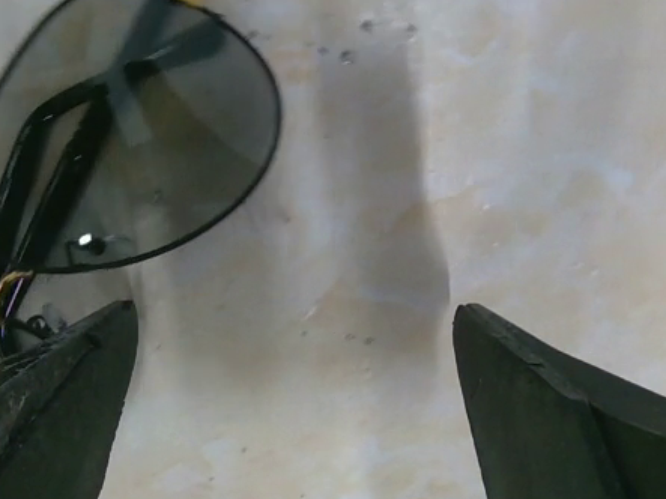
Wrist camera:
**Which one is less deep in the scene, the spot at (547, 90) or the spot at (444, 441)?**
the spot at (547, 90)

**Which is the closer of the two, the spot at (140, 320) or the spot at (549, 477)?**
the spot at (549, 477)

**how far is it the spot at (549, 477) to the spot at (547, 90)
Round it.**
about 9 centimeters

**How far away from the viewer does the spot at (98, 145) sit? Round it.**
about 13 centimeters

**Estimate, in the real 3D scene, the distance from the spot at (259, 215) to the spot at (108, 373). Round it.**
about 5 centimeters

